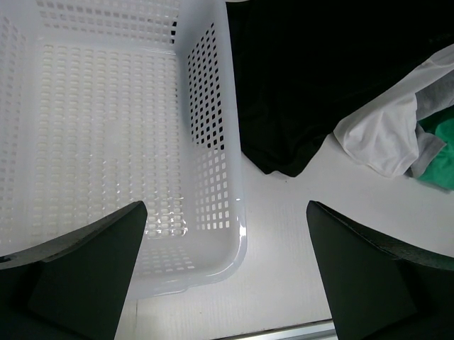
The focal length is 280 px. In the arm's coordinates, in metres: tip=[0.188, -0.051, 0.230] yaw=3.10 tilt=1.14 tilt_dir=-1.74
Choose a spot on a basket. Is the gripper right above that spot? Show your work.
Basket: pixel (237, 212)
Going straight down, the gripper lands at: (178, 226)
Gap right in the image ≈ 0.047 m
Gap up in the image ≈ 0.009 m
Image right, in the arm's axes = (cos(yaw), sin(yaw)) = (cos(3.10), sin(3.10)) = (-0.999, 0.042)
Image up, in the arm's axes = (-sin(yaw), cos(yaw)) = (-0.042, -0.999)
Move = gap right × image right + gap up × image up = 0.047 × (-0.999, 0.042) + 0.009 × (-0.042, -0.999) = (-0.047, -0.007) m
Target = tip + move = (0.188, -0.051) + (-0.047, -0.007) = (0.141, -0.058) m
Distance to move = √((-0.047)² + (-0.007)²) = 0.048 m
Lined up (within 0.02 m)? 0.048 ≥ 0.02, so no
